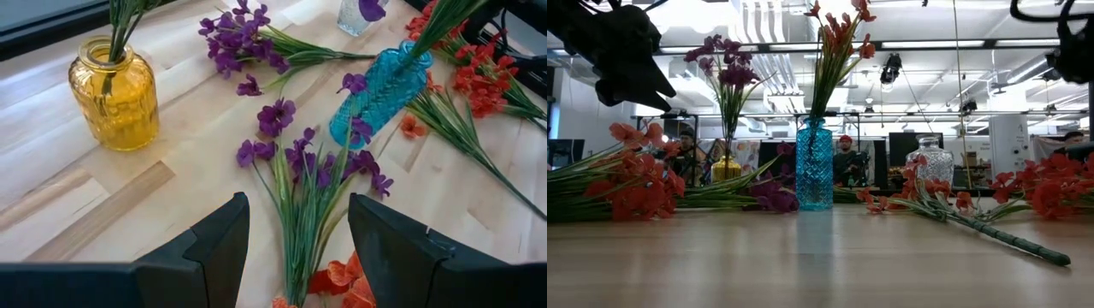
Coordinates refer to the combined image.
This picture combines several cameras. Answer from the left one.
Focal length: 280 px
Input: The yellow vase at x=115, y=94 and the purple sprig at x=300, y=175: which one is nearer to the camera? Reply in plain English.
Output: The yellow vase, it seems.
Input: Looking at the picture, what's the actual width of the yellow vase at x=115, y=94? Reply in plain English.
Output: The yellow vase at x=115, y=94: about 0.061 metres.
